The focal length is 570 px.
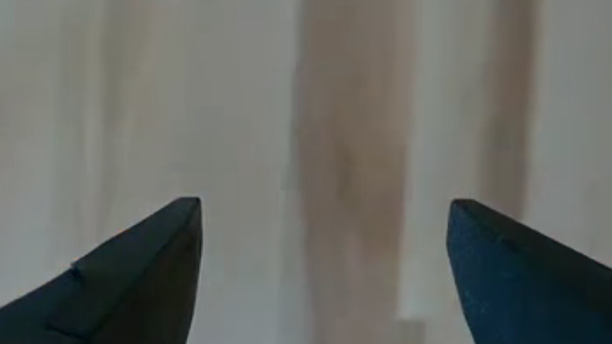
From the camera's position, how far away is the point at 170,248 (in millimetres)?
83

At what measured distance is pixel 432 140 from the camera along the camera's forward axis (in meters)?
0.210

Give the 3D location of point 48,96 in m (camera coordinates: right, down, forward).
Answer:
(-0.097, -0.028, 0.207)

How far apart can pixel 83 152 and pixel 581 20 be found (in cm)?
19.1

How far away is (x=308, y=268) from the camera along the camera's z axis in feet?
0.700

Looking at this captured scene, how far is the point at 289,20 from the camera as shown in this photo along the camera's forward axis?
20.6cm

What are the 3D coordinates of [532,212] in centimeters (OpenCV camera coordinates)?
(8.3, 1.4, 21.3)

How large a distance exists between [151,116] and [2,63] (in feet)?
0.198

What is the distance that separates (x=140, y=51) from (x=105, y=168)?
0.046 m

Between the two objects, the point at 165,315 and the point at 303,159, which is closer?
the point at 165,315

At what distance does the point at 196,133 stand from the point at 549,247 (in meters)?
0.146

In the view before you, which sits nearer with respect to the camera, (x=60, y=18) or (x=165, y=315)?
(x=165, y=315)

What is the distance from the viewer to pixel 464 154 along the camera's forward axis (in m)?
0.211

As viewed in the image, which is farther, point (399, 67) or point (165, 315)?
point (399, 67)

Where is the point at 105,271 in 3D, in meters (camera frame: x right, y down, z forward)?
(-0.026, 0.013, 0.073)

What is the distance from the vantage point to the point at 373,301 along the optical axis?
0.215m

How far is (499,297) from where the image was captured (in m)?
0.091

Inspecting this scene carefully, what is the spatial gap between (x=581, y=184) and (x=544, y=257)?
0.145 meters

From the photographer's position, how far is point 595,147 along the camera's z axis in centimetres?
21.1

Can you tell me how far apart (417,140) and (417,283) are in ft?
0.174

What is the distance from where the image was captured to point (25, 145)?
20.8cm
